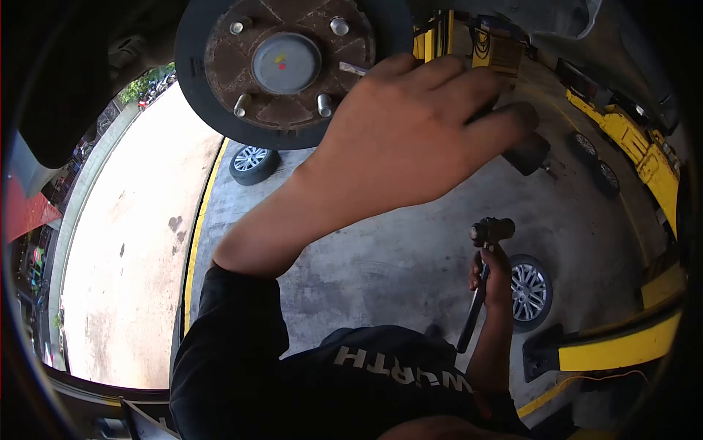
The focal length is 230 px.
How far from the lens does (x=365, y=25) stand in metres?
0.127

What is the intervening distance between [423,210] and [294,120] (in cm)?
151.3

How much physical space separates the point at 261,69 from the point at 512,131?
0.169 meters

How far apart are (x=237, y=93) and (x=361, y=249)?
153.7 centimetres

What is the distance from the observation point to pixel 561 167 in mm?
1888

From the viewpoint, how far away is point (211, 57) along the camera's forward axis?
4.63 inches

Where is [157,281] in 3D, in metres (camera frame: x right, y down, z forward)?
(-2.021, 0.678, 1.612)

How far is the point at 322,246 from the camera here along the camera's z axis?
165.8cm

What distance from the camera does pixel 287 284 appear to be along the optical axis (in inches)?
61.09

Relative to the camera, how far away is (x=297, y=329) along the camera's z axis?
136.4cm

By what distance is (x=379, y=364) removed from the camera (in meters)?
0.250

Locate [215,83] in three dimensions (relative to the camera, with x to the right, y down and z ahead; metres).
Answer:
(-0.115, -0.112, 0.140)

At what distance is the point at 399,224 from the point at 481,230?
1.278 metres

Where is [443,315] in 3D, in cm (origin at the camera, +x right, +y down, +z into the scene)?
(62.2, 67.4, 133.5)

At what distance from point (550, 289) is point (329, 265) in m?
1.698

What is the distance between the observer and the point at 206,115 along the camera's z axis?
6.83 inches

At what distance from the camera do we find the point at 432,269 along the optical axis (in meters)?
1.499

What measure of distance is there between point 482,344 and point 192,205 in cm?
277.5
